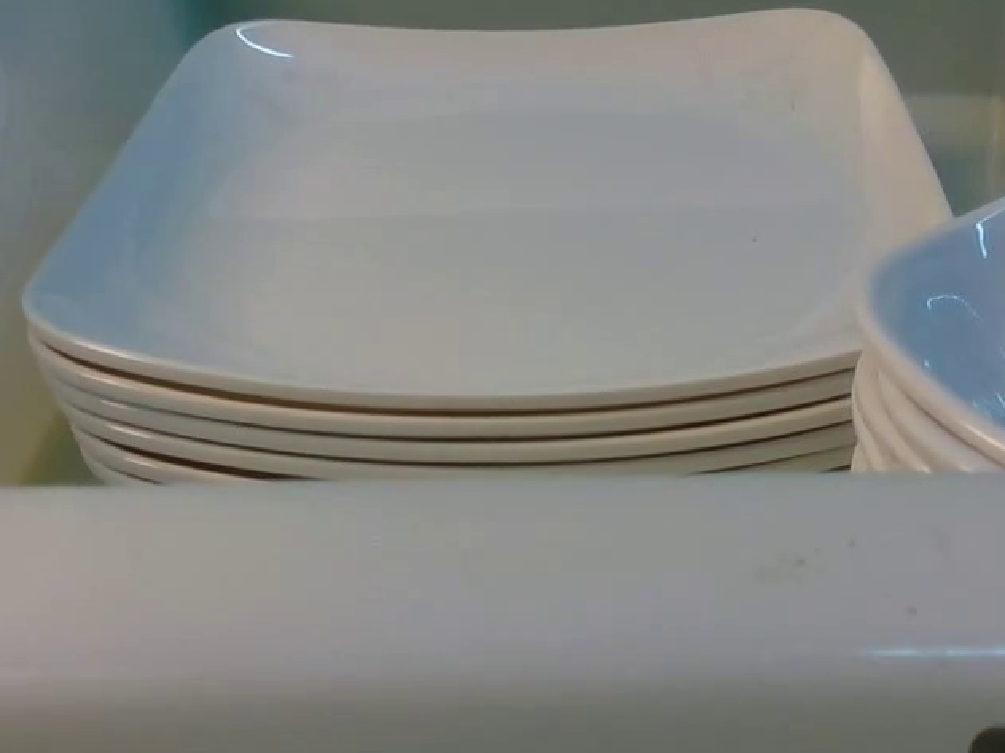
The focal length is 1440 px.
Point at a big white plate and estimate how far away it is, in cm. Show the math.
Position in the image: (418, 220)
Endpoints: (73, 223), (944, 204)
Span in pixels = √((944 - 73)² + (223 - 204)²) = 871 px
Physical span ≈ 23.9 cm
Distance = focal length × physical span / span in pixels = 1440 × 23.9 / 871 = 39.5 cm
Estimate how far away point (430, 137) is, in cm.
46.8
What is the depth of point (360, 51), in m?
0.50
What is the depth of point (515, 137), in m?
0.47
